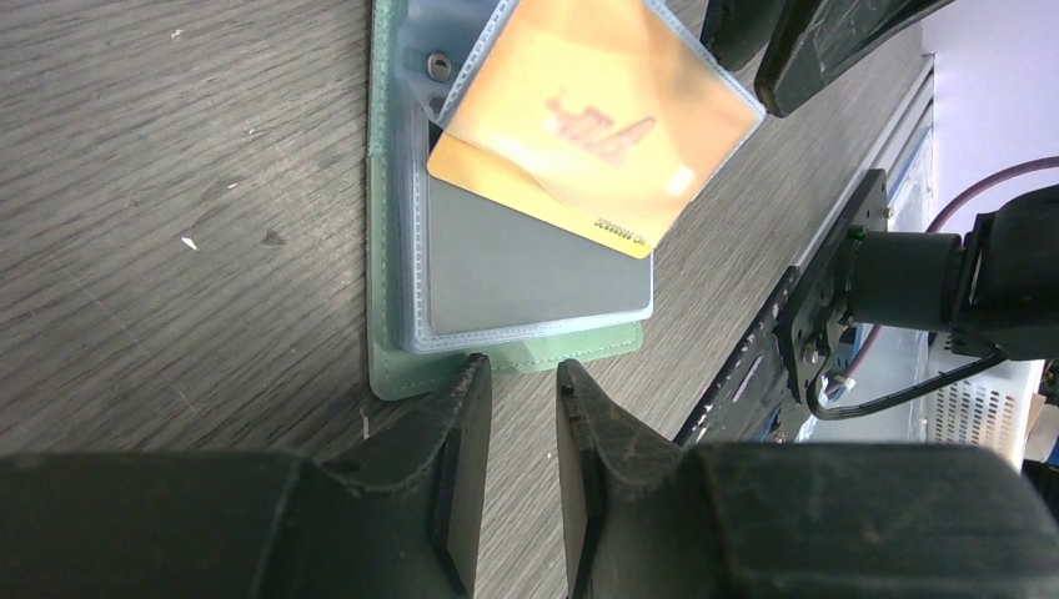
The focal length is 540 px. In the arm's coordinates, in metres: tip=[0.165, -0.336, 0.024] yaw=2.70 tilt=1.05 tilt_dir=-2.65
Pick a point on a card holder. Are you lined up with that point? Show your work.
Card holder: at (386, 225)
Going straight down, the gripper lands at: (506, 364)
Gap right in the picture ~ -0.037 m
Gap up in the picture ~ 0.038 m
Picture right, in the arm's axes = (cos(yaw), sin(yaw)) = (cos(2.70), sin(2.70)) = (-0.904, 0.427)
Picture up, in the arm's axes = (-sin(yaw), cos(yaw)) = (-0.427, -0.904)
Move = gap right * picture right + gap up * picture up = -0.037 * (-0.904, 0.427) + 0.038 * (-0.427, -0.904) = (0.017, -0.050) m
Goal = tip + move = (0.165, -0.336) + (0.017, -0.050) = (0.182, -0.386) m
Length of the move = sqrt(0.017**2 + (-0.050)**2) = 0.053 m
Lined up (within 0.02 m)? 0.053 >= 0.02, so no
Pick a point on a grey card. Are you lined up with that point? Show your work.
Grey card: at (525, 276)
Going straight down, the gripper lands at: (506, 364)
Gap right in the picture ~ -0.002 m
Gap up in the picture ~ 0.026 m
Picture right, in the arm's axes = (cos(yaw), sin(yaw)) = (cos(2.70), sin(2.70)) = (-0.904, 0.427)
Picture up, in the arm's axes = (-sin(yaw), cos(yaw)) = (-0.427, -0.904)
Move = gap right * picture right + gap up * picture up = -0.002 * (-0.904, 0.427) + 0.026 * (-0.427, -0.904) = (-0.009, -0.024) m
Goal = tip + move = (0.165, -0.336) + (-0.009, -0.024) = (0.156, -0.360) m
Length of the move = sqrt((-0.009)**2 + (-0.024)**2) = 0.026 m
Lined up (within 0.02 m)? 0.026 >= 0.02, so no
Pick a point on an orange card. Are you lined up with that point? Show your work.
Orange card: at (540, 199)
Going straight down, the gripper lands at: (506, 364)
Gap right in the picture ~ -0.002 m
Gap up in the picture ~ 0.046 m
Picture right, in the arm's axes = (cos(yaw), sin(yaw)) = (cos(2.70), sin(2.70)) = (-0.904, 0.427)
Picture up, in the arm's axes = (-sin(yaw), cos(yaw)) = (-0.427, -0.904)
Move = gap right * picture right + gap up * picture up = -0.002 * (-0.904, 0.427) + 0.046 * (-0.427, -0.904) = (-0.018, -0.042) m
Goal = tip + move = (0.165, -0.336) + (-0.018, -0.042) = (0.147, -0.378) m
Length of the move = sqrt((-0.018)**2 + (-0.042)**2) = 0.046 m
Lined up (within 0.02 m)? 0.046 >= 0.02, so no
